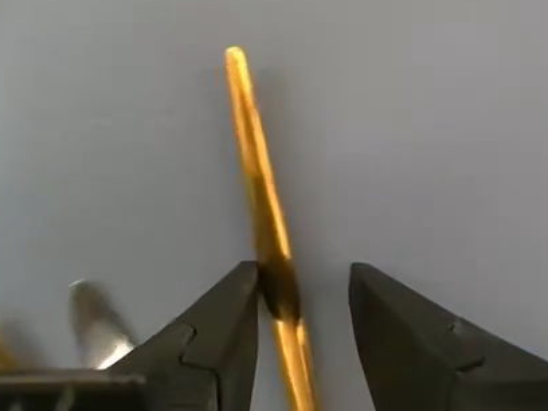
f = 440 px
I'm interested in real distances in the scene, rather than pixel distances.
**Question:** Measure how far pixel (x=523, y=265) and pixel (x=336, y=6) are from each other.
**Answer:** 8.5 cm

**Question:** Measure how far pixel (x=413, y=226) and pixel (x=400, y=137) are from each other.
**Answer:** 2.4 cm

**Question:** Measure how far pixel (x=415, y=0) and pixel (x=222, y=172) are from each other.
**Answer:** 6.3 cm

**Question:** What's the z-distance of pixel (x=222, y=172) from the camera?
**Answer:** 11.0 cm

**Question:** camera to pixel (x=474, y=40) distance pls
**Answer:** 10.8 cm

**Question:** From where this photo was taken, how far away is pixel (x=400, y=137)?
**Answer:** 11.1 cm

